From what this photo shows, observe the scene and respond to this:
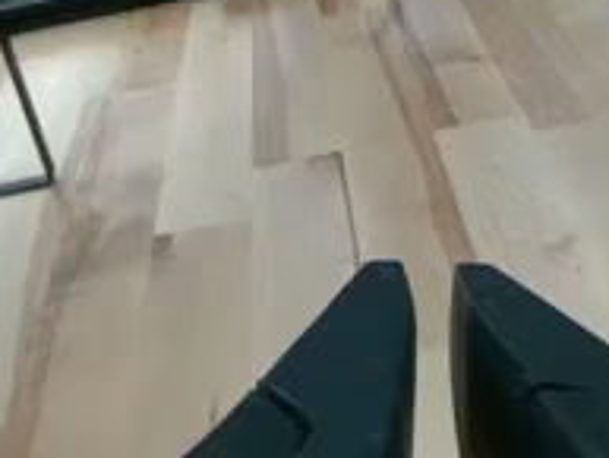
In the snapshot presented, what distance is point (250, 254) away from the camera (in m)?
0.42

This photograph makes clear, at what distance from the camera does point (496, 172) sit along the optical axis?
1.436 feet

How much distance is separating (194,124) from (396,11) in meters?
0.15

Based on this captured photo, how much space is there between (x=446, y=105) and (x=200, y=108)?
13.6cm

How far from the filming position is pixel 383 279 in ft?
0.33

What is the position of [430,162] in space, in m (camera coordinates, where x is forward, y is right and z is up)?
(0.453, 0.056, 0.030)

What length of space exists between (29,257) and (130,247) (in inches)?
1.86

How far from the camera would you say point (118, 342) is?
1.295 ft

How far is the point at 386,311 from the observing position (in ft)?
0.30

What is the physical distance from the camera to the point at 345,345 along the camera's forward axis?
85 mm

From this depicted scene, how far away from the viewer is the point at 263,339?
0.38 meters

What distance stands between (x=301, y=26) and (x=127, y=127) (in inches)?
5.12

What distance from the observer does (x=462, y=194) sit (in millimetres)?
429

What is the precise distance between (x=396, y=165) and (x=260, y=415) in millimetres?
391

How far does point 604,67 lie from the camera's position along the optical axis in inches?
19.43

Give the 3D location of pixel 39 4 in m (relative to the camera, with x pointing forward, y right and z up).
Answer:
(0.703, -0.184, 0.156)

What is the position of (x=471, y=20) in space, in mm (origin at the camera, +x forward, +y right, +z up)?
(569, 95, 118)

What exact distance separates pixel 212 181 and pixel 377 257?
4.35 inches
